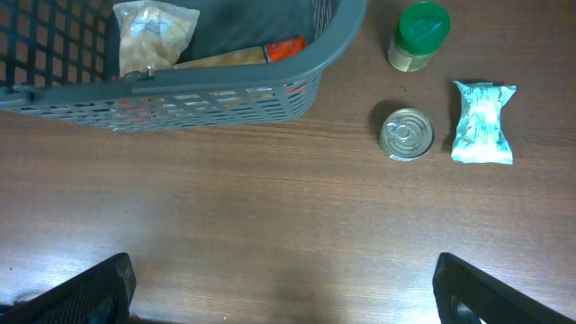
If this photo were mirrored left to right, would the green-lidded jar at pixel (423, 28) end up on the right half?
no
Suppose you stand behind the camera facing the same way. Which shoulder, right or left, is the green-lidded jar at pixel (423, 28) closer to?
right
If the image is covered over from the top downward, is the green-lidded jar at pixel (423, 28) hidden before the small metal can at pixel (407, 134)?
yes
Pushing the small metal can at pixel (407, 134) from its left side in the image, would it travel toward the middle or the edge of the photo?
the edge
